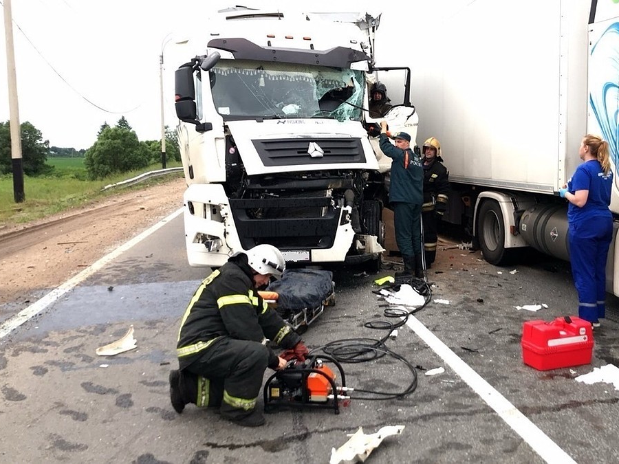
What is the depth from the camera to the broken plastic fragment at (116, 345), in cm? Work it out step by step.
Opposite edges: (96, 354), (134, 329)
True size across the line of sight ≈ 39.9 cm
Apparent size = √((134 - 96)² + (354 - 329)²) = 45 px
Focal length ≈ 620 px
Depth = focal length · true size / apparent size = 620 · 39.9 / 45 = 549.7 cm
